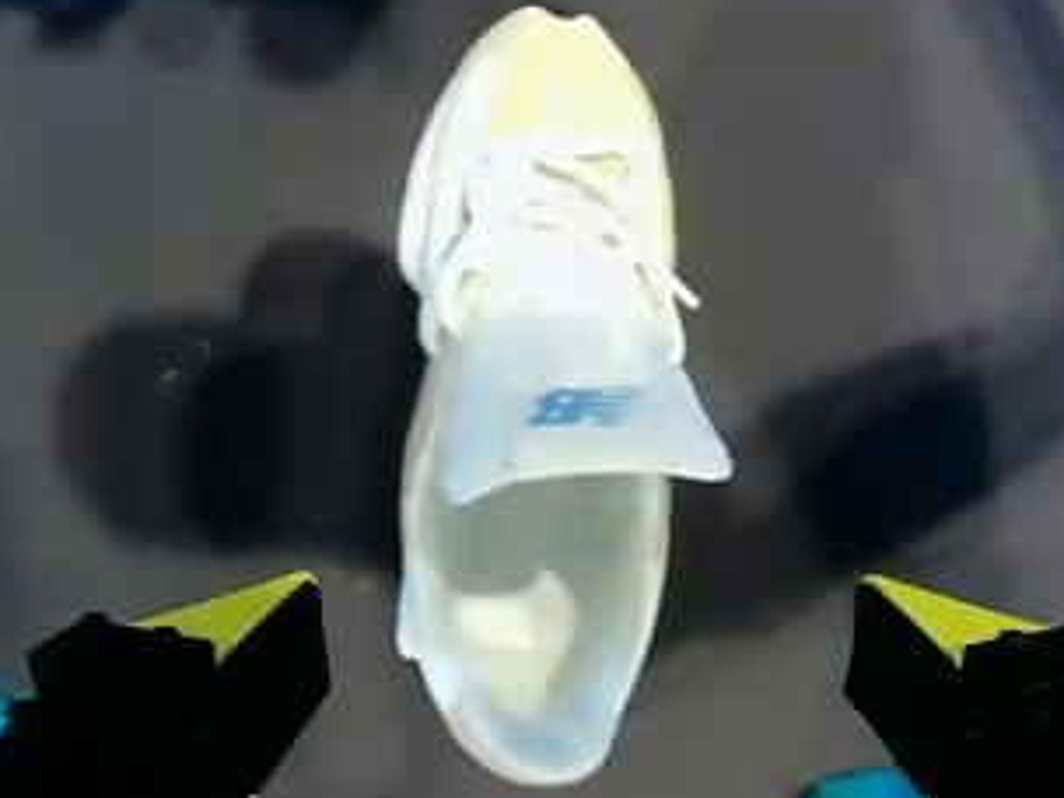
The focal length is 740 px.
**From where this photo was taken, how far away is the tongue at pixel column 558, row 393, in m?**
Somewhere near 0.171 m.

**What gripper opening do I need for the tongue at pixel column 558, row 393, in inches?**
My estimate is 2.4 in.

